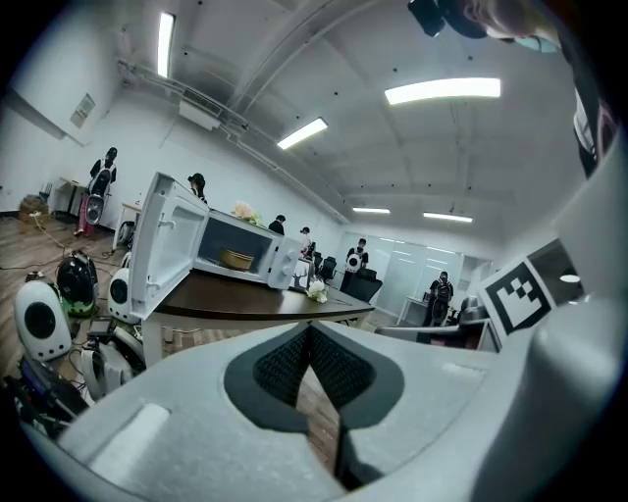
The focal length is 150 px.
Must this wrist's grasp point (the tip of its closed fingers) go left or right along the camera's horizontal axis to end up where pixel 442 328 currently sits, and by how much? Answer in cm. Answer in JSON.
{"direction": "right", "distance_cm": 11.6}

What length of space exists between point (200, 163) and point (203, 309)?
3879 millimetres

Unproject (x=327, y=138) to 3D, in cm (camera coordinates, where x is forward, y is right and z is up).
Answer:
(314.4, 35.9, 273.8)

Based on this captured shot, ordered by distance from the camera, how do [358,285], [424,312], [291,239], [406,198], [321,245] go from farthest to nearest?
1. [321,245]
2. [406,198]
3. [424,312]
4. [358,285]
5. [291,239]

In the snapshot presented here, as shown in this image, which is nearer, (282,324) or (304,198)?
(282,324)

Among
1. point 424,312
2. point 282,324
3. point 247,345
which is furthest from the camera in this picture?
point 424,312

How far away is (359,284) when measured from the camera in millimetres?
2211

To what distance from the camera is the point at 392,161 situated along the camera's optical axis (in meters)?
3.174

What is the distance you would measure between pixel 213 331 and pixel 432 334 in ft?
5.391

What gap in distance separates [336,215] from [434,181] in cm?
348.1

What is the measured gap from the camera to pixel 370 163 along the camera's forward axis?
353.6cm

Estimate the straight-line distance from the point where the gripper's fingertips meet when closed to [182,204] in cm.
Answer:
32.1

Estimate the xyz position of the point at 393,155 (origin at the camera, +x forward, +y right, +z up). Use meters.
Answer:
(2.973, 1.969, 2.289)

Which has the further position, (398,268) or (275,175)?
(398,268)

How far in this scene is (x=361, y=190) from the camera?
488.0 cm

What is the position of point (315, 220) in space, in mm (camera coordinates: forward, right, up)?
(5192, 99, 1050)

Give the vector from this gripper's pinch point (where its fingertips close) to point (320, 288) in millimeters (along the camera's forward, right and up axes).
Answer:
(633, 31, -148)

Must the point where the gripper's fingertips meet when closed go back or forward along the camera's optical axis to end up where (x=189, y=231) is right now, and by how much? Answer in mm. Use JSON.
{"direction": "forward", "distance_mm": 254}

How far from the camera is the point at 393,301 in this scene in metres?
4.240

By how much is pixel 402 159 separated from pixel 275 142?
307.2 centimetres

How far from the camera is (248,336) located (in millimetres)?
79

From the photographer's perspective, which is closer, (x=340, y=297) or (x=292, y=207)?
(x=340, y=297)

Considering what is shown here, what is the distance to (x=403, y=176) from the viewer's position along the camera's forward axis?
354.4cm

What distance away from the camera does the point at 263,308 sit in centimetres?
45.0

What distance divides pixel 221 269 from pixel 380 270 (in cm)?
511.7

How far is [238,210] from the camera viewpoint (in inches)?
24.45

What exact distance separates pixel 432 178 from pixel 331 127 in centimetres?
292.9
